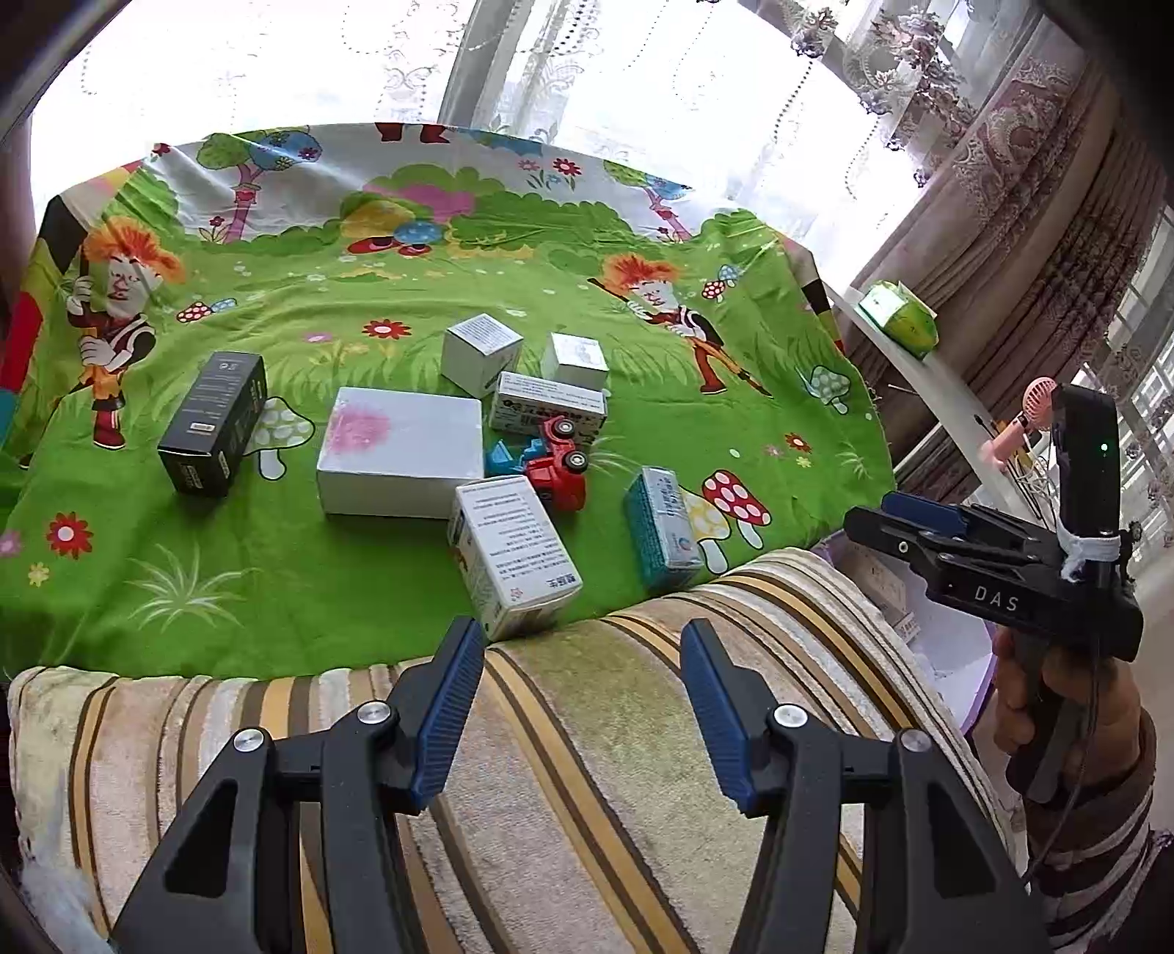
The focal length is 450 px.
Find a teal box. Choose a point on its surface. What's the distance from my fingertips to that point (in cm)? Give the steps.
Where the fingertips would meet: pixel (578, 625), depth ≈ 13.1 cm
Teal box: pixel (661, 529), depth ≈ 25.2 cm
Forward = object depth - fingertip depth = 25.2 - 13.1 = 12.1 cm
Right of the fingertips ≈ 4.7 cm
Down from the fingertips ≈ -2.2 cm
Straight-line distance = sqrt(forward^2 + right^2 + down^2) = sqrt(12.1^2 + 4.7^2 + (-2.2)^2) = 13.2 cm
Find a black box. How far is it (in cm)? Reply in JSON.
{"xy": [215, 423], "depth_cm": 18.0}
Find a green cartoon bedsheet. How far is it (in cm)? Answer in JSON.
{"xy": [367, 588], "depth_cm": 20.7}
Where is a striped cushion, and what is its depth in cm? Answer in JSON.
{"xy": [588, 771], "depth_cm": 12.3}
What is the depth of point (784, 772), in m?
0.065
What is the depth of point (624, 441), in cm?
33.5
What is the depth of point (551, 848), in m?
0.100
